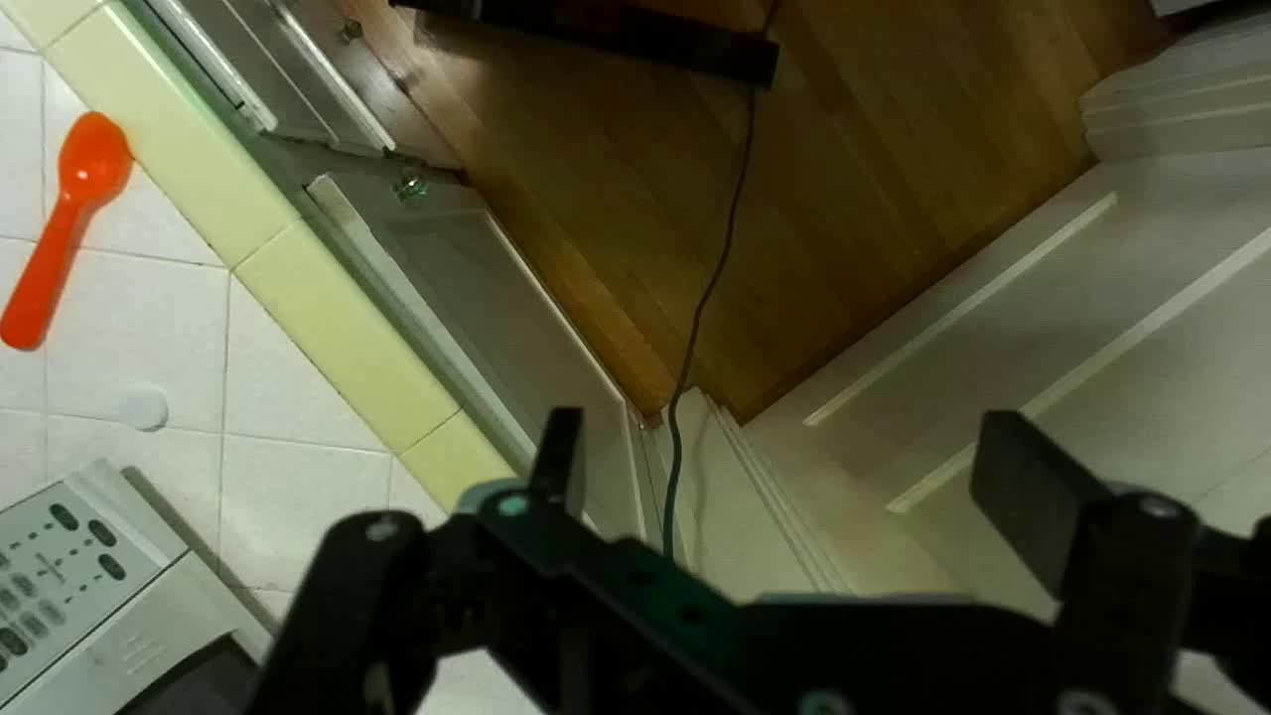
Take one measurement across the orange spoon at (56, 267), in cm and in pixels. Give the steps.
Physical size ≈ 15.3 cm
Endpoints: (27, 350), (110, 120)
Size in the image = √((110 − 27)² + (350 − 120)²) = 245 px
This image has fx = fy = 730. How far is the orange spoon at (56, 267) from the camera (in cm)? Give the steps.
Depth = focal length × physical size ÷ size in the image = 730 × 15.3 ÷ 245 = 45.6 cm
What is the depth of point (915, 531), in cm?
87.2
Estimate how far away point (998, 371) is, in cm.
106.7
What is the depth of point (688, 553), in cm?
100.2
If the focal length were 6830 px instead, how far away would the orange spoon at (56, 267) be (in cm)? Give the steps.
Depth = focal length × physical size ÷ size in the image = 6830 × 15.3 ÷ 245 = 426.5 cm
